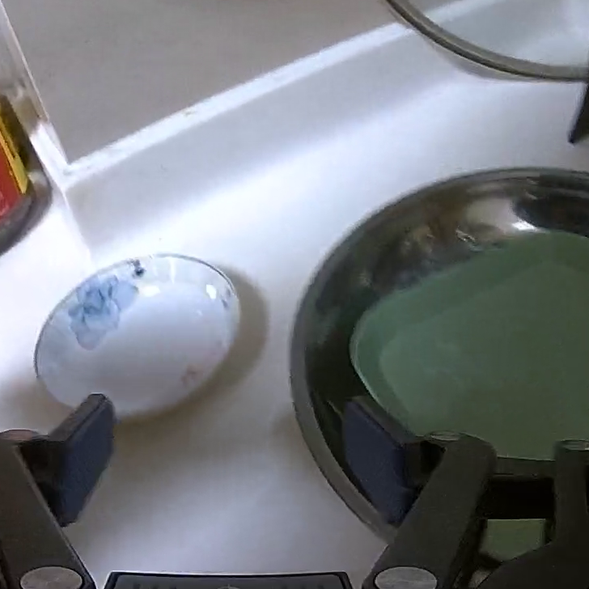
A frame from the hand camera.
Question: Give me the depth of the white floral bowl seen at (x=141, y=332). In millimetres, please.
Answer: 305 mm, roughly.

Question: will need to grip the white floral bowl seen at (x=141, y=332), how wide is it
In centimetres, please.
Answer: About 10.2 cm across.

